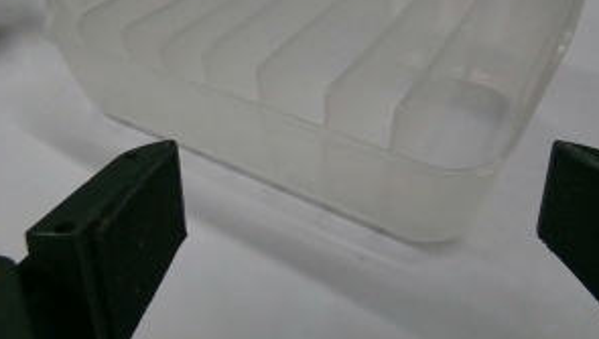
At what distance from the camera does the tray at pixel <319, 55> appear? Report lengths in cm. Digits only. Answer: 19.6
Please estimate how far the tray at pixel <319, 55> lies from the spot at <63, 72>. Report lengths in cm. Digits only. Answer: 18.2
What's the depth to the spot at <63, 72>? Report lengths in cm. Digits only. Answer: 28.4
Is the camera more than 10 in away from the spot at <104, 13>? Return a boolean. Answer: false
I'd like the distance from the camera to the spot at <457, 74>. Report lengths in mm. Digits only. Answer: 221
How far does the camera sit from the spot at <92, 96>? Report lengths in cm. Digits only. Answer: 23.5
